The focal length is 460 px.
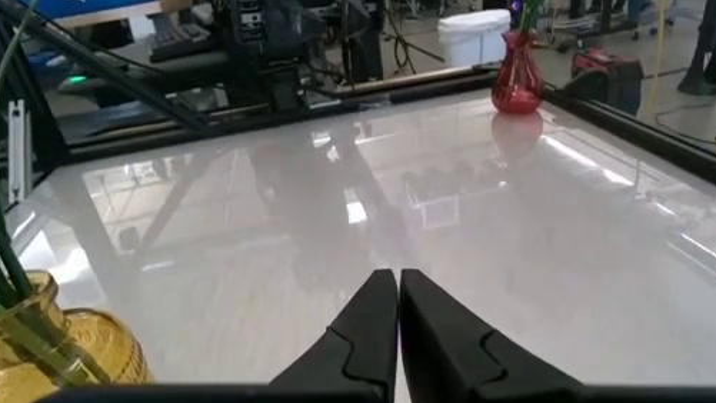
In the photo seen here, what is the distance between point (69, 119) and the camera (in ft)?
2.417

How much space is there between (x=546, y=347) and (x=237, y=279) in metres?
0.234

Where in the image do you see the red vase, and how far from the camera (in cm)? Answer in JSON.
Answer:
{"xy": [518, 82], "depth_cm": 61.5}

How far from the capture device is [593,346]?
0.268 metres

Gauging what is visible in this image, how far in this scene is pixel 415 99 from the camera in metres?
0.740

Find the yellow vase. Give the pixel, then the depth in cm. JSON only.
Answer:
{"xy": [27, 367], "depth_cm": 16.0}

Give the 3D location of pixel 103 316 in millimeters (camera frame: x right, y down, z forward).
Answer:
(-104, 47, 186)

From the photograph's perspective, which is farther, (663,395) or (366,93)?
(366,93)

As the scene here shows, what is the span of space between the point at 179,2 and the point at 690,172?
2629 mm

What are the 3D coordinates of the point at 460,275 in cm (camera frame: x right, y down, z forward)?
(7.7, 5.5, 34.2)

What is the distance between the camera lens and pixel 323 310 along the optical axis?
32.7cm

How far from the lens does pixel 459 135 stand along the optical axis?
22.83 inches

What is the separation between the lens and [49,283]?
162 millimetres

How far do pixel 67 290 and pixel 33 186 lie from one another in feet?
1.060

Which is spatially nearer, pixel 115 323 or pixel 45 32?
pixel 115 323

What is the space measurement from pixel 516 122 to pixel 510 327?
37.0 centimetres

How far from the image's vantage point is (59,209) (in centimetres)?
53.9

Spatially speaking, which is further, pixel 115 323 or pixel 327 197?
pixel 327 197

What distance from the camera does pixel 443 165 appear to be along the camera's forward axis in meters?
0.507
